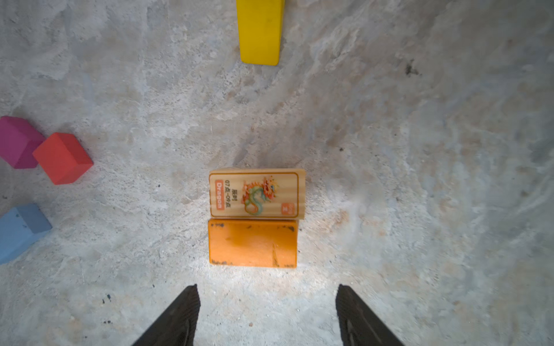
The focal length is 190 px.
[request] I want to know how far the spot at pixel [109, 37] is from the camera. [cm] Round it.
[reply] About 16 cm
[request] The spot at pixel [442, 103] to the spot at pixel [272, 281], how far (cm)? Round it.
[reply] About 19 cm
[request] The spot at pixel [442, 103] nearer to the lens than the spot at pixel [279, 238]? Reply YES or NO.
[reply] NO
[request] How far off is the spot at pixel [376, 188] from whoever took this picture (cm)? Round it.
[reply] About 16 cm
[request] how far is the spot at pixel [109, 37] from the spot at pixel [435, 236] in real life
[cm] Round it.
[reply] About 30 cm
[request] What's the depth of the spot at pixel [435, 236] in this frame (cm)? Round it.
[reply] About 16 cm
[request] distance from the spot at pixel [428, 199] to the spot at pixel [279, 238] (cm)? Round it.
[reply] About 13 cm
